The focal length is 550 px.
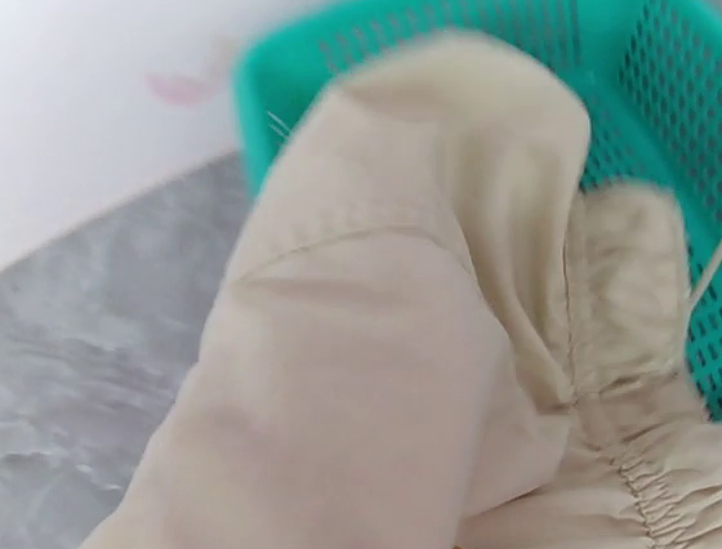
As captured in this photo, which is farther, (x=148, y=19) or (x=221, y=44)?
(x=221, y=44)

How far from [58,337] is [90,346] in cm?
3.9

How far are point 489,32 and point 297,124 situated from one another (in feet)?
0.422

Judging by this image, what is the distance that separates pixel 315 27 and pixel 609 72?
19.9 centimetres

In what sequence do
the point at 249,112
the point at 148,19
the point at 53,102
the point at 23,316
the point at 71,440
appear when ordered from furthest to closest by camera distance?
the point at 23,316
the point at 71,440
the point at 53,102
the point at 148,19
the point at 249,112

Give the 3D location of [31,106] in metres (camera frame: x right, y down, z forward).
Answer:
(-0.223, -0.113, 0.299)

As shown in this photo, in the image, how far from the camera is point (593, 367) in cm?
22.0

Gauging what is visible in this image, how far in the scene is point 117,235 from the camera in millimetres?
386

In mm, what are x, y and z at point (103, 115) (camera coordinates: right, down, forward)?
(-177, -109, 329)

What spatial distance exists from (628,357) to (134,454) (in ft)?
0.952

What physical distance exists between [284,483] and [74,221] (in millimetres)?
410

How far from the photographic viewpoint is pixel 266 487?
67 mm

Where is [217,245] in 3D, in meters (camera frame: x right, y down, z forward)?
(-0.096, -0.020, 0.357)

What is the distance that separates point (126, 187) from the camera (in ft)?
1.282

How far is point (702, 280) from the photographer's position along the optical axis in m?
0.259

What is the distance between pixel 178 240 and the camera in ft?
1.208

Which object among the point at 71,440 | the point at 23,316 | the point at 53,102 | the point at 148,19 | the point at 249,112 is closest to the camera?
the point at 249,112

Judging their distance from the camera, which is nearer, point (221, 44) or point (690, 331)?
point (690, 331)

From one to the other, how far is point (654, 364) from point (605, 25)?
21.7 centimetres

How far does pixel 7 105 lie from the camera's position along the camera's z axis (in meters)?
0.289

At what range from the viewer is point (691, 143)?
27.0 cm

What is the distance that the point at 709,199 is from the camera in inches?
10.61

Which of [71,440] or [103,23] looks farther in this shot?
[71,440]
